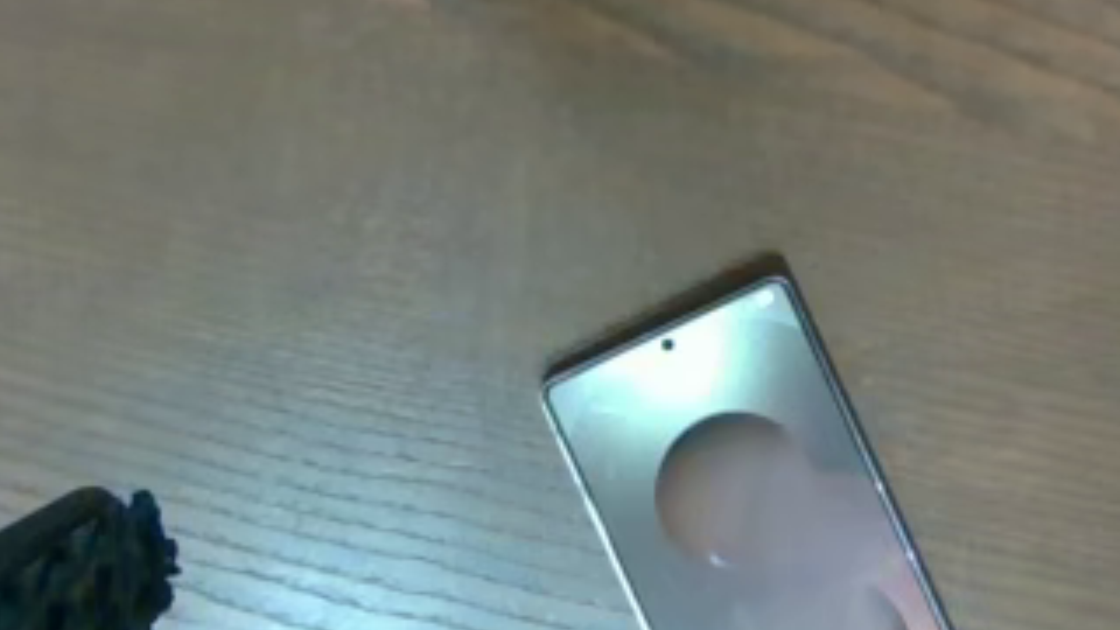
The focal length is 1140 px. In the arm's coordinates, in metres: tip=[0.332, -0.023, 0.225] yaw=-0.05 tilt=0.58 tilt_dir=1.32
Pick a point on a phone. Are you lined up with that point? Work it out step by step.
Phone: pixel (757, 544)
Where the gripper would land: (549, 363)
Gap right in the picture ≈ 0.062 m
Gap up in the picture ≈ -0.051 m
Picture right, in the arm's axes = (cos(yaw), sin(yaw)) = (cos(-0.05), sin(-0.05)) = (0.999, -0.050)
Picture up, in the arm's axes = (-sin(yaw), cos(yaw)) = (0.050, 0.999)
Move = gap right × picture right + gap up × picture up = 0.062 × (0.999, -0.050) + (-0.051) × (0.050, 0.999) = (0.059, -0.054) m
Goal = tip + move = (0.332, -0.023) + (0.059, -0.054) = (0.391, -0.077) m
Distance to move = √(0.059² + (-0.054)²) = 0.080 m
Lined up (within 0.02 m)? 0.080 ≥ 0.02, so no
